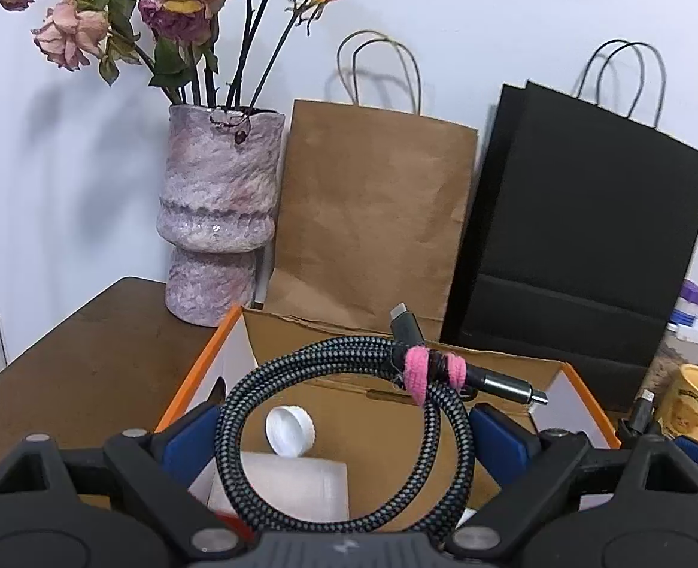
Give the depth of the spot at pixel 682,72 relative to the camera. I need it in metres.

approx. 0.423 metres

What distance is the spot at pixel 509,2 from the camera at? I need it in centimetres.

approx. 43.1 centimetres

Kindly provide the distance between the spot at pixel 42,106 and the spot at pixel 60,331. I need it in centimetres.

approx. 37.5 centimetres

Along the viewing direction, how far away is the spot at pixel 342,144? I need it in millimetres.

approx. 468 millimetres

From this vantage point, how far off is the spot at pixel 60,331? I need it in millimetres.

approx. 416 millimetres

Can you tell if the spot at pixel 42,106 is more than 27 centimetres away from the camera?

yes

